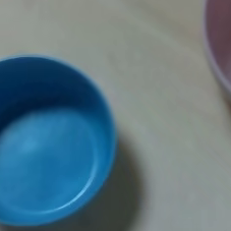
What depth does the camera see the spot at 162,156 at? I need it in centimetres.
The spot at 162,156 sits about 44.6 centimetres away.
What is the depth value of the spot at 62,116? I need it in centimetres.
I'd estimate 45.2 centimetres.
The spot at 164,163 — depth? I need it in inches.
I'd say 17.5 inches.
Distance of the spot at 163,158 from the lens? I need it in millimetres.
Approximately 446 millimetres.
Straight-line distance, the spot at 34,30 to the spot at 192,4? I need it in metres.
Around 0.123 metres.
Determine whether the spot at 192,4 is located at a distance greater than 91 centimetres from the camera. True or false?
False
